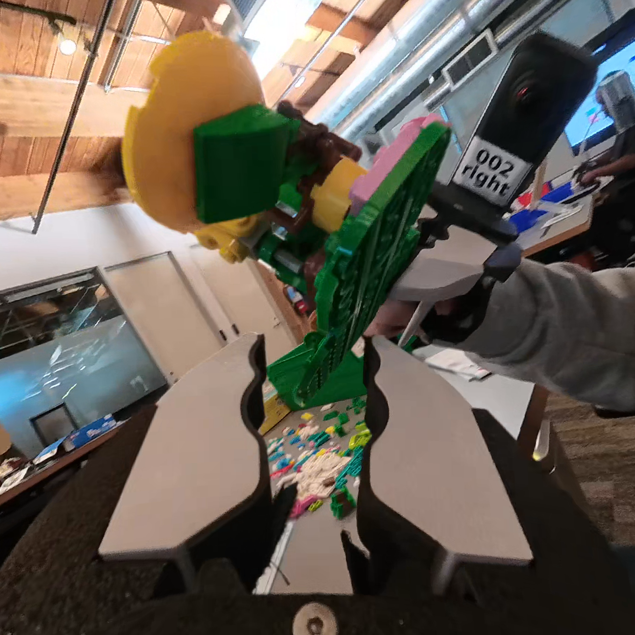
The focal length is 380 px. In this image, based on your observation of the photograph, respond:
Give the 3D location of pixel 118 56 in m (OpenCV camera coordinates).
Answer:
(-1.599, -2.029, 3.287)

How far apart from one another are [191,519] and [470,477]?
0.054 meters

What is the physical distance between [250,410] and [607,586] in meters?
0.075

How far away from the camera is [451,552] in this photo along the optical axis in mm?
58

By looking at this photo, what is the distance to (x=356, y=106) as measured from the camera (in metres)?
5.103

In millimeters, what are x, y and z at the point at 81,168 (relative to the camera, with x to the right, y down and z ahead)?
(-2625, -1586, 4381)

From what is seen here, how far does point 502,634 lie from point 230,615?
0.036m

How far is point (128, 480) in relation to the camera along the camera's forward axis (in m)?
0.069

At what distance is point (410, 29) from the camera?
4.311 metres

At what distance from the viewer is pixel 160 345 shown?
14.613 ft

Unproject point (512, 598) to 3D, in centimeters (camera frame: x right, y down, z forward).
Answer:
(2.9, 4.2, 5.1)

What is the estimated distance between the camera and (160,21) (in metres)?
3.336

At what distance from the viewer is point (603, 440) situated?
1.293m

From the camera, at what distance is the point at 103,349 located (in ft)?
13.194

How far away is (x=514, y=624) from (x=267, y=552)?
0.309 meters

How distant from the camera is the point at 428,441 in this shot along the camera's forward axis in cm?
8.1
